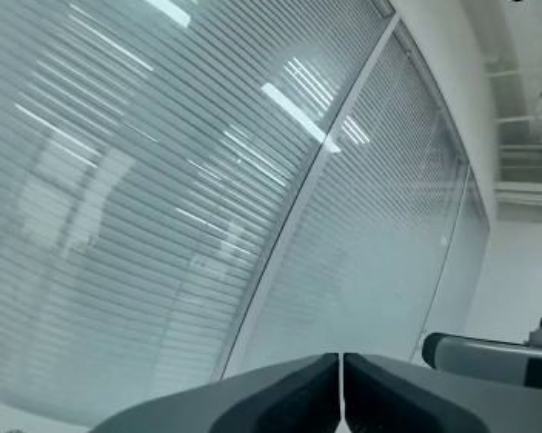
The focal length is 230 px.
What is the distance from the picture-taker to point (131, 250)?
443mm

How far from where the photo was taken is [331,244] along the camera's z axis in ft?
2.21

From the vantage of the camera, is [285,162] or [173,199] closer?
[173,199]

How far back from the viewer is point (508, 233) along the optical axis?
154.5 centimetres

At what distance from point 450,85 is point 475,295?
1.82m

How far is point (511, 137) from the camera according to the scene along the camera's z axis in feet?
4.94

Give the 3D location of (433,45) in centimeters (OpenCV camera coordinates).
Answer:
(74.6, -90.4, 85.6)

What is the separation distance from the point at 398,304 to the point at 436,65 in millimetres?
1199

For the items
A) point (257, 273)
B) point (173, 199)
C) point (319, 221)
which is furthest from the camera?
point (319, 221)

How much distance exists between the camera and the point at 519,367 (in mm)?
62

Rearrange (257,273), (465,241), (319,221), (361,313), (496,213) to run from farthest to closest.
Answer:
(496,213) > (465,241) > (361,313) > (319,221) > (257,273)

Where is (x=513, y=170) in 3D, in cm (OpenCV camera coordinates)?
(244.1, -57.7, 157.8)

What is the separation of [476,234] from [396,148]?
134.4 cm

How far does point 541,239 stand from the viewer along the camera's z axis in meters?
1.28

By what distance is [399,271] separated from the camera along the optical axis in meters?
0.86

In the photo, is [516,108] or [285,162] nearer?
[285,162]

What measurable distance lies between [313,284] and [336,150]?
1.322 ft

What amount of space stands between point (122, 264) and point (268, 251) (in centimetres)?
32.1

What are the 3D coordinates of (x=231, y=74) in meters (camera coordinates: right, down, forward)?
(-0.100, -0.320, 0.507)

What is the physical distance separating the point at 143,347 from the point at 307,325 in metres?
0.44

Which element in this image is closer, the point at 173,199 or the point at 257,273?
the point at 173,199

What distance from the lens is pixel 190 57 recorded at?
46.0cm

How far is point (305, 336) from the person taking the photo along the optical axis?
0.65m
